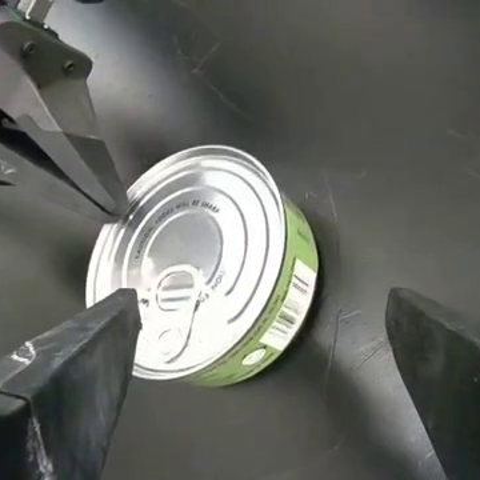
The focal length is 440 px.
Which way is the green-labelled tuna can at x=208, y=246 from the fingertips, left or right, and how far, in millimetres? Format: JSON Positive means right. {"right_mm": -19}
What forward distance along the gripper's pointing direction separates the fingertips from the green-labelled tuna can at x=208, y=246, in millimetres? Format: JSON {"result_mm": 40}
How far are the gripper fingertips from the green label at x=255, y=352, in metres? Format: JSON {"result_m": 0.036}
